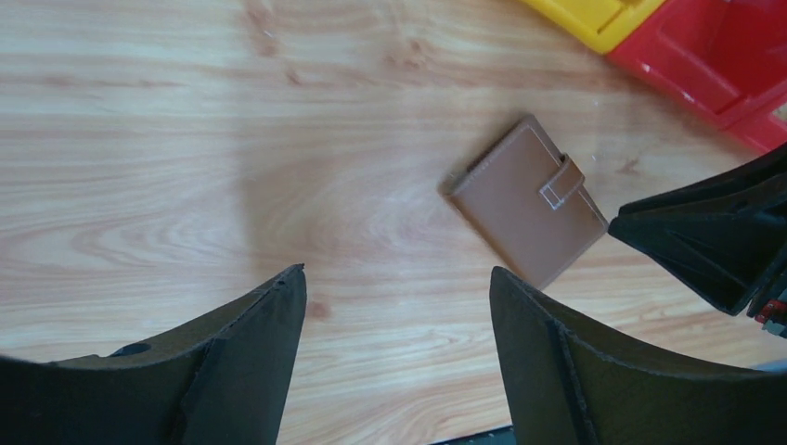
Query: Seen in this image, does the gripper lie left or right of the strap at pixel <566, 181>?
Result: left
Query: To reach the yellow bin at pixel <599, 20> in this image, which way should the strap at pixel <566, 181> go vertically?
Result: up
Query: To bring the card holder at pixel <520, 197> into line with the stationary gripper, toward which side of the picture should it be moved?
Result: left
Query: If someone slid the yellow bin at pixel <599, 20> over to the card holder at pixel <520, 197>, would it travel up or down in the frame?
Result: down
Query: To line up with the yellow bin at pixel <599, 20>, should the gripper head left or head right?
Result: right
